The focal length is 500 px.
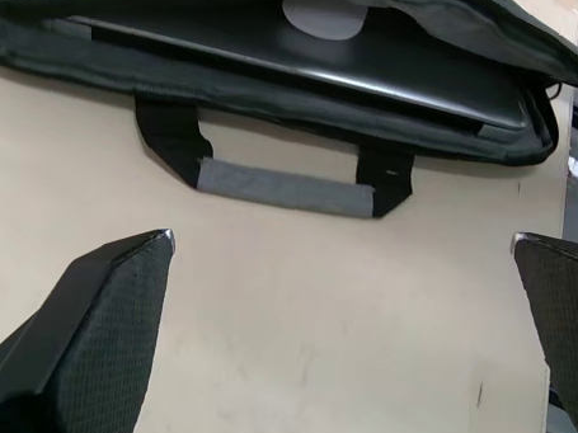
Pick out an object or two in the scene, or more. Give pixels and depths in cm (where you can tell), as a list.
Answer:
- white mouse (323, 17): 29.3 cm
- silver-grey laptop (396, 65)

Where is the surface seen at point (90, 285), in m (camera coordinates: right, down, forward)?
(-0.028, 0.010, 0.072)

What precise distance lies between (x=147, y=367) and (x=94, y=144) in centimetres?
20.5

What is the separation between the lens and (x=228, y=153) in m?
0.275

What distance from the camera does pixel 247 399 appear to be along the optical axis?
19.9cm

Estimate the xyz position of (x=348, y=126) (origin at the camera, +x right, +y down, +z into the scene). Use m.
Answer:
(0.035, -0.052, 0.287)

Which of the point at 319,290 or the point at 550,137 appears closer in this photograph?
the point at 319,290

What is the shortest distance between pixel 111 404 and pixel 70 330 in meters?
0.015

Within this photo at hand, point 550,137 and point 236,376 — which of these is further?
point 550,137

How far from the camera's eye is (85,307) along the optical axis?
0.068 metres

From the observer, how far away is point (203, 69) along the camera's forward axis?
0.929ft

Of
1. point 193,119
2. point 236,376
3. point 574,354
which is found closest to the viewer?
point 574,354

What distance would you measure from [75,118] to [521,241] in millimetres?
246

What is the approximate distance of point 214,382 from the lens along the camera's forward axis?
200 mm

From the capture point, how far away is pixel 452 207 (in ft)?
0.935

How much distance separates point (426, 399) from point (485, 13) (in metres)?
0.203

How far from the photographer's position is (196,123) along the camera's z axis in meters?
0.279

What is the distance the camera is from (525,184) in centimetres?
30.9
